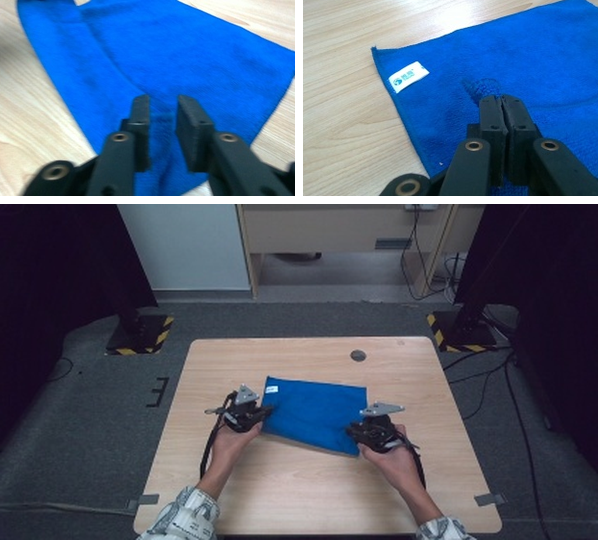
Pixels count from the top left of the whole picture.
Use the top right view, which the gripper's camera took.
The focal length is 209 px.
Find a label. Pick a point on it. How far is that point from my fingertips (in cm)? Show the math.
Where the fingertips would meet: pixel (496, 112), depth ≈ 11.2 cm
Label: pixel (409, 75), depth ≈ 19.9 cm
Forward = object depth − fingertip depth = 19.9 − 11.2 = 8.7 cm
Right of the fingertips ≈ -7.5 cm
Down from the fingertips ≈ -3.1 cm
Straight-line distance = √(forward² + right² + down²) = √(8.7² + (-7.5)² + (-3.1)²) = 11.9 cm
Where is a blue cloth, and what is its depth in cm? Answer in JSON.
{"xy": [570, 57], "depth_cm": 22.6}
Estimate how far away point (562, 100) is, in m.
0.19
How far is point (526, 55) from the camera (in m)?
0.22
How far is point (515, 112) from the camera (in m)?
0.09
